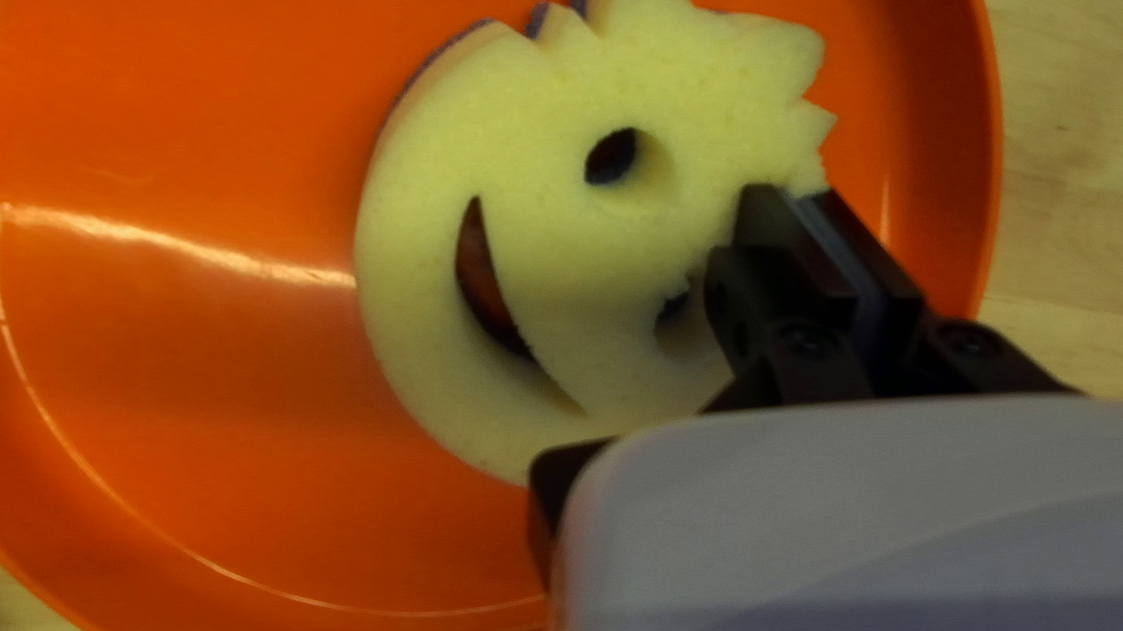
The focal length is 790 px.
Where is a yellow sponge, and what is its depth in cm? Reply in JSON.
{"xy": [501, 130], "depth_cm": 15.3}
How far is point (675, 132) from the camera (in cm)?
15.2
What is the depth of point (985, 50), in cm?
17.2
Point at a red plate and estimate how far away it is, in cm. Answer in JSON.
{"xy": [131, 56], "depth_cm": 16.7}
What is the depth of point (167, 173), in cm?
17.5
